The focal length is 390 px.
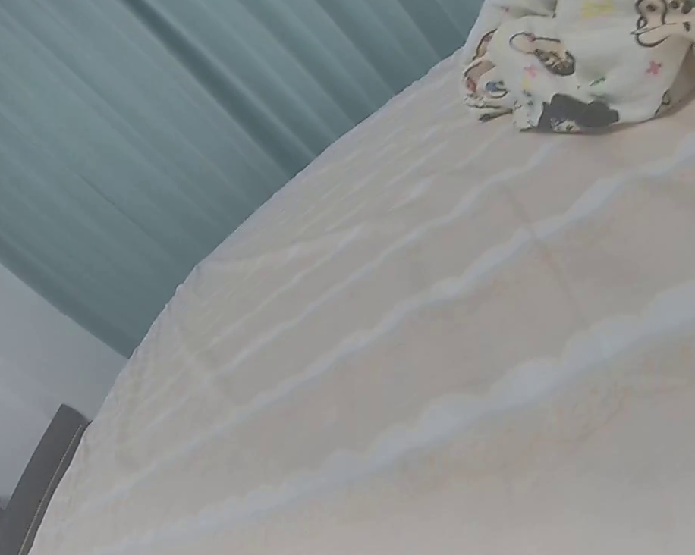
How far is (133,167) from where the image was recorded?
1668mm

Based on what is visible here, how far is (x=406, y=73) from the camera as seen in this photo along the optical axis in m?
1.319

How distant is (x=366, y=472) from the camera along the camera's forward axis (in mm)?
136

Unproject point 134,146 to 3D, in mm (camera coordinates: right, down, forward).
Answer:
(-900, -576, 1615)

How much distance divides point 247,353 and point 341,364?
15.0 centimetres

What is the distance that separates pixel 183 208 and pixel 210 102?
497mm

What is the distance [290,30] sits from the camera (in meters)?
1.294

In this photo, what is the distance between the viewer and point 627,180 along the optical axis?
0.483ft

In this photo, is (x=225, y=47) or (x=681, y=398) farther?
(x=225, y=47)

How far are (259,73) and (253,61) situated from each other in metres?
0.051

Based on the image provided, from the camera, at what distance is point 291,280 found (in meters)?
0.386

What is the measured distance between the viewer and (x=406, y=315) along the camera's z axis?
19.4 cm

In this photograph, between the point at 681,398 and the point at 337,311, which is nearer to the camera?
the point at 681,398

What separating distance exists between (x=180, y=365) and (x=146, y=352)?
19.90 inches

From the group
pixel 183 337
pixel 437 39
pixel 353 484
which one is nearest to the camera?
pixel 353 484

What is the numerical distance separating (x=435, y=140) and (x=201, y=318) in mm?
435

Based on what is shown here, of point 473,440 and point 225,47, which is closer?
point 473,440

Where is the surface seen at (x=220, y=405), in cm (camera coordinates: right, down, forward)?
(-10.3, 9.6, 29.7)

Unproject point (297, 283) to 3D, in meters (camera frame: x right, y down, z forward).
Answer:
(-0.045, 0.005, 0.365)

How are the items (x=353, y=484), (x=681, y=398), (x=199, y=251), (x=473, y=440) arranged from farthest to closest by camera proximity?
(x=199, y=251)
(x=353, y=484)
(x=473, y=440)
(x=681, y=398)

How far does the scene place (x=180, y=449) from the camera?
11.75 inches

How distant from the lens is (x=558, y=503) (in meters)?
0.078

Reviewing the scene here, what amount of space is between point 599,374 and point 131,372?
41.17 inches
